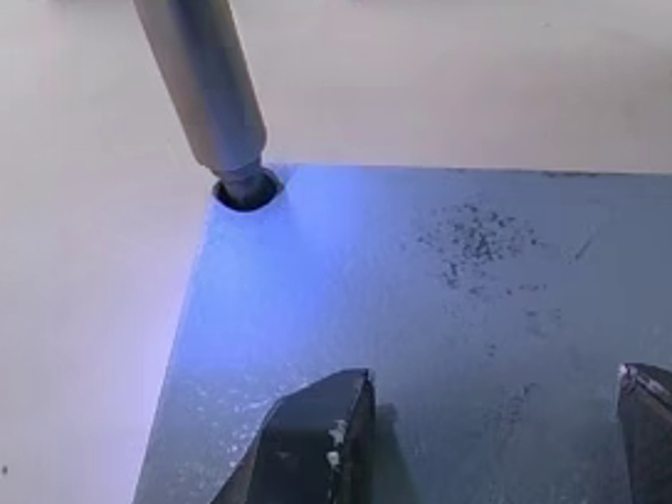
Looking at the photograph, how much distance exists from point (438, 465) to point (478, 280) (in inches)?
0.95

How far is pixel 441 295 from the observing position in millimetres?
113

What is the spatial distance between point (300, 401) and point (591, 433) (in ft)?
0.10

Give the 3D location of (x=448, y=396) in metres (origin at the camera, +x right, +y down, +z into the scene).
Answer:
(0.012, 0.016, 0.105)

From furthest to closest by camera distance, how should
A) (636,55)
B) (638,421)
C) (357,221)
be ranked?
(636,55) → (357,221) → (638,421)

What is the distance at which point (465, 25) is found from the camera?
22.6cm

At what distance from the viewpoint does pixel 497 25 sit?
22.5cm

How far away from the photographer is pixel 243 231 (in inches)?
4.82

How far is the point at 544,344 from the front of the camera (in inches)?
4.23

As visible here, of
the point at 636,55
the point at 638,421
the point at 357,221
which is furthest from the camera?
the point at 636,55

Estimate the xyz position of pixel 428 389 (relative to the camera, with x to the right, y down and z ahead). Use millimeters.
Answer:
(10, 15, 106)

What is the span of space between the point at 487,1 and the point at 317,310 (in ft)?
0.45

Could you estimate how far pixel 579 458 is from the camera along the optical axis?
0.322 ft

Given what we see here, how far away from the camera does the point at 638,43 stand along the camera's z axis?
21.8cm

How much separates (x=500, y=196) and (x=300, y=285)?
2.7cm

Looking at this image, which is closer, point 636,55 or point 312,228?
point 312,228

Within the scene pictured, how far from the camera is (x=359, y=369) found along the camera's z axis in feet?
0.33

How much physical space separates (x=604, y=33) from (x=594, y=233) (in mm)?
118

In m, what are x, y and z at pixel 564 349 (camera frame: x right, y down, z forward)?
(0.025, 0.011, 0.107)

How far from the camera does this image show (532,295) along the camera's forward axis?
11.2 cm

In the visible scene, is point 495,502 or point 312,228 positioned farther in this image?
point 312,228
